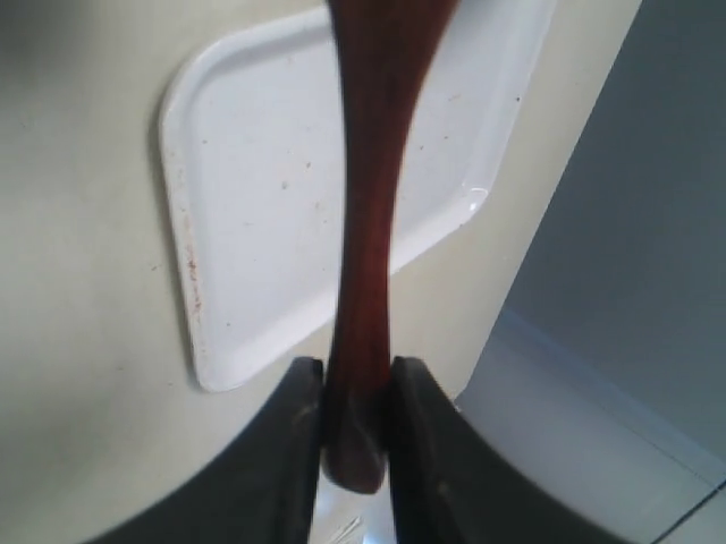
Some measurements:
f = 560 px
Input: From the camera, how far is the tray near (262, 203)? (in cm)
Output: 24.6 cm
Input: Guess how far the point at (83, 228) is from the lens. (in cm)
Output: 18.7 cm
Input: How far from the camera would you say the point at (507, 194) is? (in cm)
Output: 48.7 cm
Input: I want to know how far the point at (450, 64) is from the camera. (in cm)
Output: 29.6 cm
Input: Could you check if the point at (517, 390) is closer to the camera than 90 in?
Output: yep
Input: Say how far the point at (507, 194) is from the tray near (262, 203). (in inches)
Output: 11.7 in
